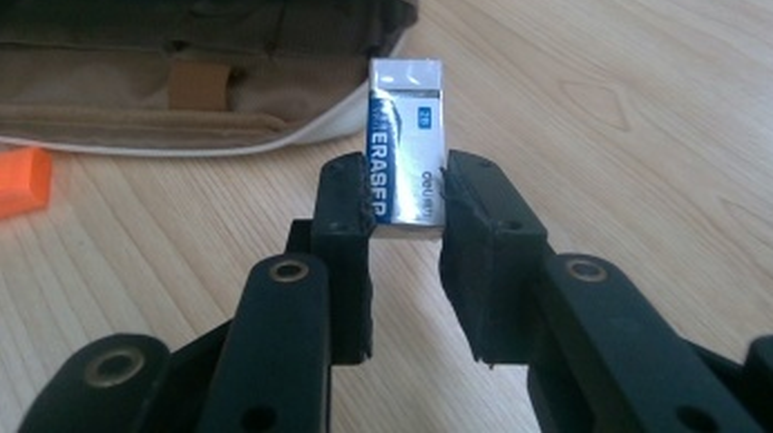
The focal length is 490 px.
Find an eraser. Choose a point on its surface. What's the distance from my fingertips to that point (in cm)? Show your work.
Where the fingertips would meet: at (401, 192), depth: about 11.2 cm
Eraser: at (407, 150), depth: about 9.5 cm
Forward = object depth - fingertip depth = 9.5 - 11.2 = -1.7 cm
Right of the fingertips: about 0.0 cm
Down from the fingertips: about -0.9 cm
Distance = sqrt(forward^2 + right^2 + down^2) = sqrt((-1.7)^2 + 0.0^2 + (-0.9)^2) = 1.9 cm
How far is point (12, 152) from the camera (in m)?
0.182
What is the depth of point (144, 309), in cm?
16.3
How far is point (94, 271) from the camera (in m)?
0.171
